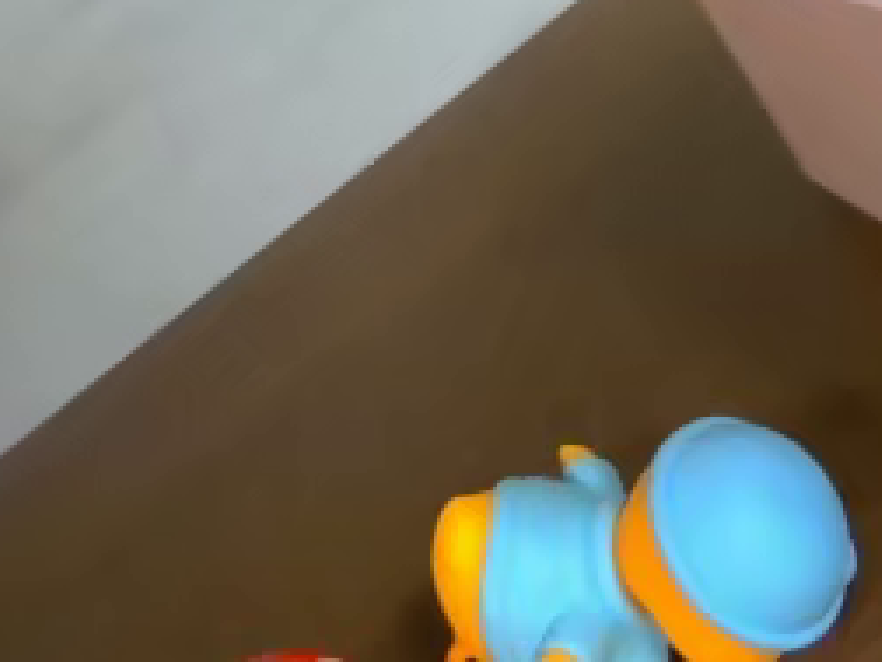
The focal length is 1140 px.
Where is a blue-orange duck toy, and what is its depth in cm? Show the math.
Pixel: (596, 579)
Edge pixels: (444, 605), (844, 520)
Apparent size = √((844 − 444)² + (605 − 520)²) = 409 px
Physical size ≈ 10.1 cm
Depth = focal length × physical size / apparent size = 1140 × 10.1 / 409 = 28.2 cm
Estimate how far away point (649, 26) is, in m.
0.550
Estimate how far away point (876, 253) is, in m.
0.344
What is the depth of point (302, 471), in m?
0.459
